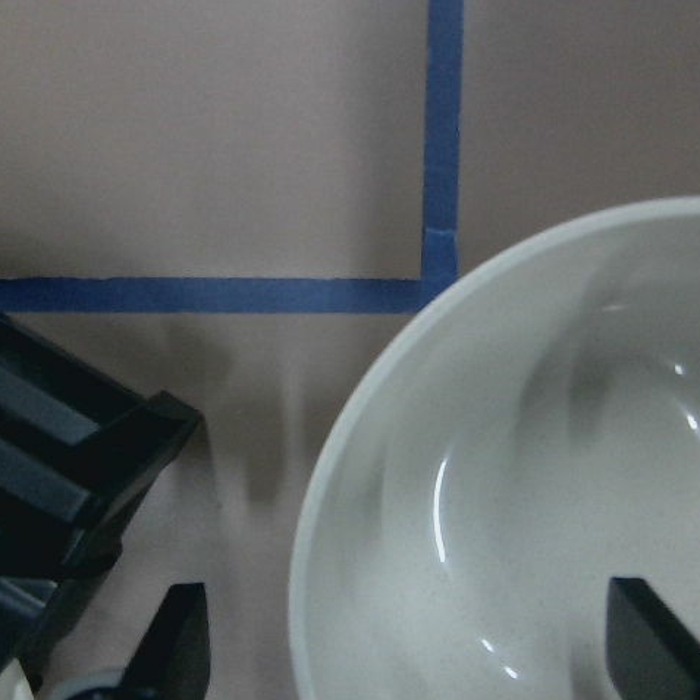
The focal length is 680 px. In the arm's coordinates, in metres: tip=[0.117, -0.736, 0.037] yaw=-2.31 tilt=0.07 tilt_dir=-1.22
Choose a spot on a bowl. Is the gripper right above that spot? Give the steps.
Bowl: at (592, 416)
Spot straight below the gripper: (395, 565)
Gap right in the picture ≈ 0.056 m
Gap up in the picture ≈ 0.037 m
Picture right, in the arm's axes = (cos(yaw), sin(yaw)) = (cos(-2.31), sin(-2.31)) = (-0.674, -0.739)
Picture up, in the arm's axes = (-sin(yaw), cos(yaw)) = (0.739, -0.674)
Move = gap right × picture right + gap up × picture up = 0.056 × (-0.674, -0.739) + 0.037 × (0.739, -0.674) = (-0.010, -0.066) m
New position = tip + move = (0.117, -0.736) + (-0.010, -0.066) = (0.107, -0.802) m
Distance to move = √((-0.010)² + (-0.066)²) = 0.067 m
Lined up (within 0.02 m)? 0.067 ≥ 0.02, so no
